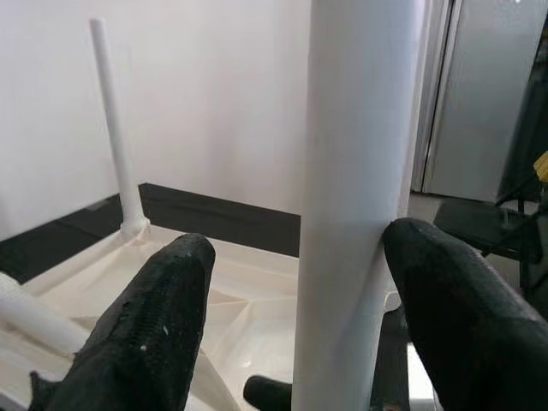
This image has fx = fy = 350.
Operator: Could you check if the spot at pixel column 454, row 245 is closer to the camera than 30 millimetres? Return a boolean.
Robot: false
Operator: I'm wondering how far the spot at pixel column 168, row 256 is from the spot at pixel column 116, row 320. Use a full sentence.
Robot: As the crow flies, the spot at pixel column 116, row 320 to the spot at pixel column 168, row 256 is 21 millimetres.
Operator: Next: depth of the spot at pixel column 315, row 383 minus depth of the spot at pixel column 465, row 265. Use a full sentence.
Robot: With the spot at pixel column 465, row 265 set to zero depth, the spot at pixel column 315, row 383 sits at 39 millimetres.
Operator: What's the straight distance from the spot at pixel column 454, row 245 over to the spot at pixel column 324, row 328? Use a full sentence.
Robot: The direct distance between the spot at pixel column 454, row 245 and the spot at pixel column 324, row 328 works out to 47 millimetres.
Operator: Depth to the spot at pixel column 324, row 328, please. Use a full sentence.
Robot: From the viewpoint of this photo, the spot at pixel column 324, row 328 is 103 millimetres away.
